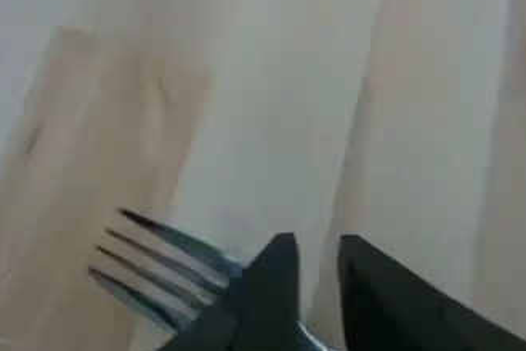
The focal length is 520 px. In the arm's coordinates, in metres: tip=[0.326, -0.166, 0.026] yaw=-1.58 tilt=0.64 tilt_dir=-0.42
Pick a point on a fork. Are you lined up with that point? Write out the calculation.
Fork: pixel (194, 246)
Where the gripper would land, going straight down: (276, 263)
Offset right in the image ≈ -0.022 m
Offset up in the image ≈ 0.005 m
Image right, in the arm's axes = (cos(yaw), sin(yaw)) = (cos(-1.58), sin(-1.58)) = (-0.009, -1.000)
Image up, in the arm's axes = (-sin(yaw), cos(yaw)) = (1.000, -0.009)
Move = offset right × image right + offset up × image up = -0.022 × (-0.009, -1.000) + 0.005 × (1.000, -0.009) = (0.005, 0.022) m
Target = tip + move = (0.326, -0.166) + (0.005, 0.022) = (0.331, -0.144) m
Length of the move = √(0.005² + 0.022²) = 0.023 m
Lined up (within 0.02 m)? 0.023 ≥ 0.02, so no
